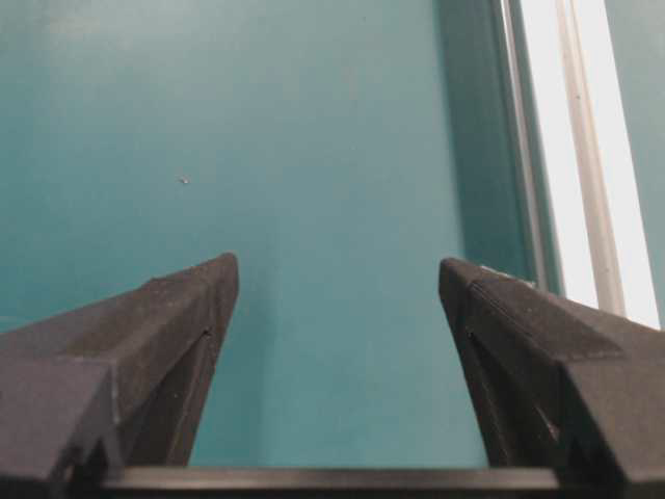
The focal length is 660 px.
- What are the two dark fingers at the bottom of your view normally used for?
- Gripping and holding objects
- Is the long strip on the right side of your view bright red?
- No, the long strip on the right is mostly white.
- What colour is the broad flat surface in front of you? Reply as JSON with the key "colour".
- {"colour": "teal"}
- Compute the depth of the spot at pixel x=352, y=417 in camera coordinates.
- 22.1 cm
